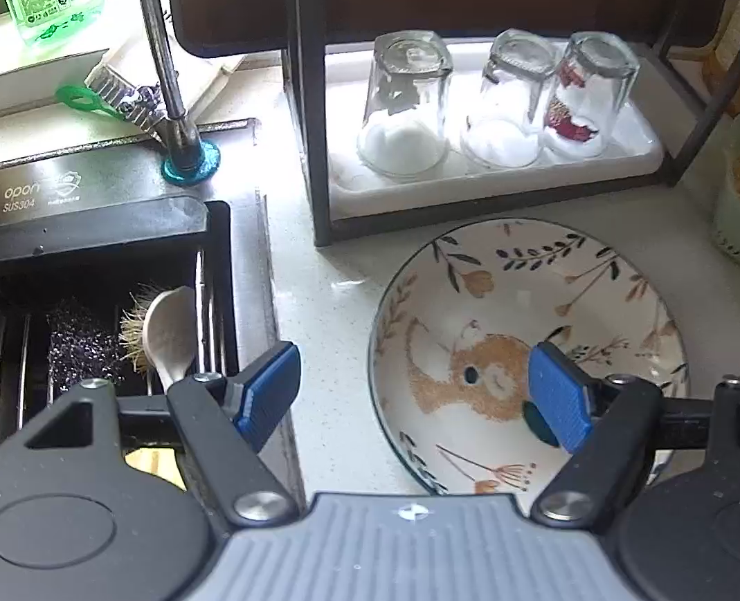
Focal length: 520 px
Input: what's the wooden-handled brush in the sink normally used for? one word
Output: Scrubbing
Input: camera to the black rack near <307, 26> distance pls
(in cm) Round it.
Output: 18
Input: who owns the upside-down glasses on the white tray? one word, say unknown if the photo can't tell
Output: Unknown
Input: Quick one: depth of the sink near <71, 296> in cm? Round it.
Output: 35
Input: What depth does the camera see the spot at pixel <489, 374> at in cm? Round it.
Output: 28
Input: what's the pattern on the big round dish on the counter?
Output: It has an orange-brown animal in the middle with leaves and flowers around it.
